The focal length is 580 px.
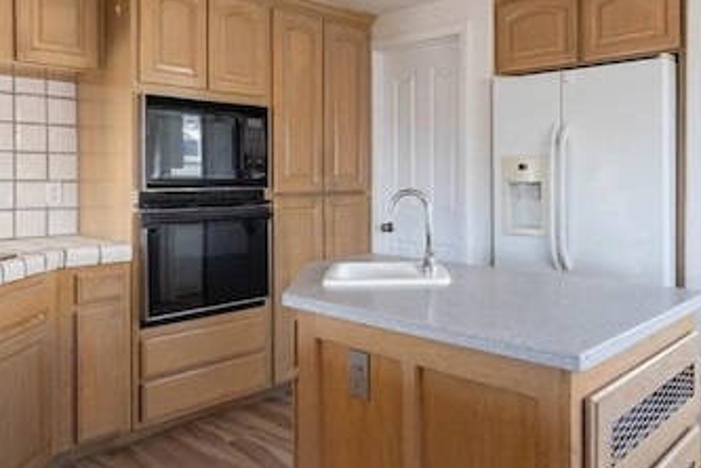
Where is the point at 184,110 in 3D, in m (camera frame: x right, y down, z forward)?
(-0.79, -0.62, 2.96)

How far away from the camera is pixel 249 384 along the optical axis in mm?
3334

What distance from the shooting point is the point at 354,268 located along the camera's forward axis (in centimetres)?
200

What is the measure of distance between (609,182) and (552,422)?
167 cm

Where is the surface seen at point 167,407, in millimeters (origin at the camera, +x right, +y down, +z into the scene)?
(-846, 815, 3051)

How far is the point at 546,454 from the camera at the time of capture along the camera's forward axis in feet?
3.93

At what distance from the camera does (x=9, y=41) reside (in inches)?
106

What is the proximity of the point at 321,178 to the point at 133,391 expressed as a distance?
1466 millimetres

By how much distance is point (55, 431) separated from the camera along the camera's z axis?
2.77 metres

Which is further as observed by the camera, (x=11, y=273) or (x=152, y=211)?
(x=152, y=211)

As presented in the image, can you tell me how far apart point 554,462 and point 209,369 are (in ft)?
7.53

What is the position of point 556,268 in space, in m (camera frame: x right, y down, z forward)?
(1.01, 0.16, 2.73)

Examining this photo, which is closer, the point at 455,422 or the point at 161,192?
the point at 455,422

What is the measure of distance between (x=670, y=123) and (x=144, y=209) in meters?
2.44

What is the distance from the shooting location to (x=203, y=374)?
3.16 meters

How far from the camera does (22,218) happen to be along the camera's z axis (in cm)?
310

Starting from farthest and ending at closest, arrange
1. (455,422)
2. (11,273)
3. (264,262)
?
(264,262) → (11,273) → (455,422)

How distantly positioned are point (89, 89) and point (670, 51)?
2807 millimetres

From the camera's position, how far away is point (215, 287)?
10.4ft

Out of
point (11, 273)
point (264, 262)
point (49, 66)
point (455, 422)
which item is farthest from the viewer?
point (264, 262)

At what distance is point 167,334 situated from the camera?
303 centimetres

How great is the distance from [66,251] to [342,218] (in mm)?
1548
